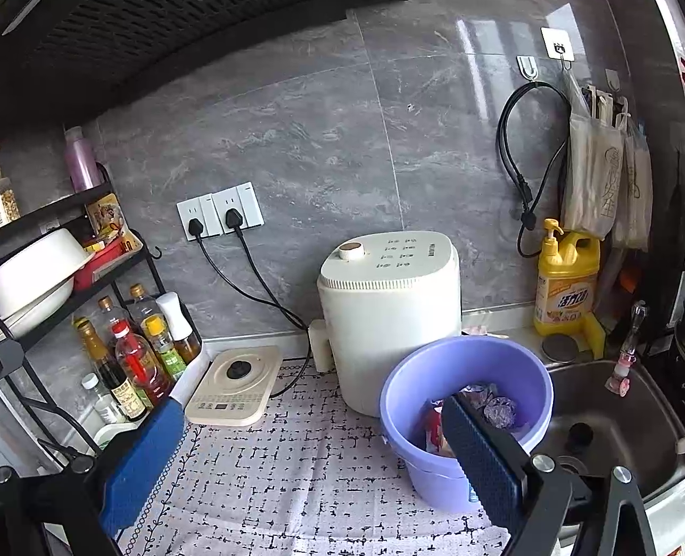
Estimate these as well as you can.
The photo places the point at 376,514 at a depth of 34.8cm.
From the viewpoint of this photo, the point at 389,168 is 55.4cm away.
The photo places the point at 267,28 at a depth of 43.9cm.
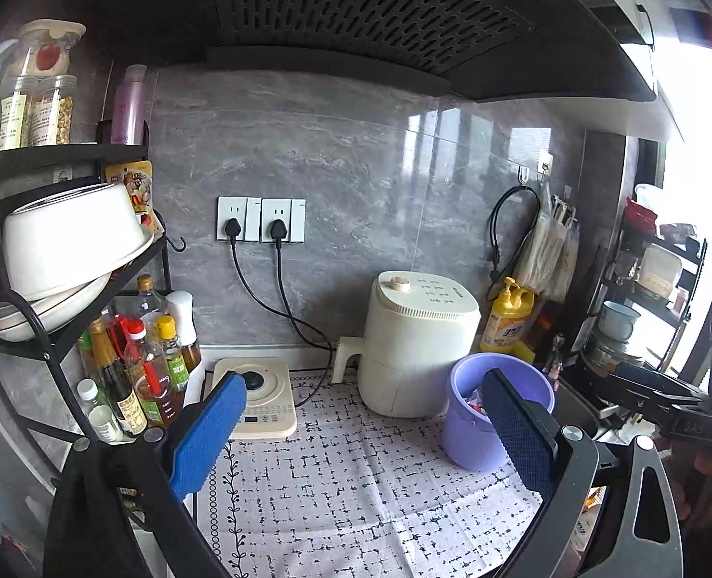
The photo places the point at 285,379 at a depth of 60.1cm.
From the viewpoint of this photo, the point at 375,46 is 37.1cm away.
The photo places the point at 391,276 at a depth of 59.3cm.
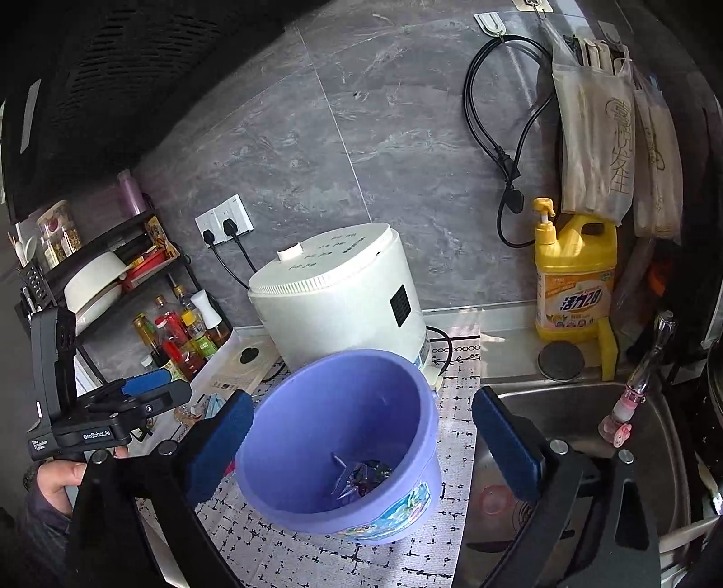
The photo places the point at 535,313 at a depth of 43.4cm.
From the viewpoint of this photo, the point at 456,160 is 36.0cm away.
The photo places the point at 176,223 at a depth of 61.6cm.
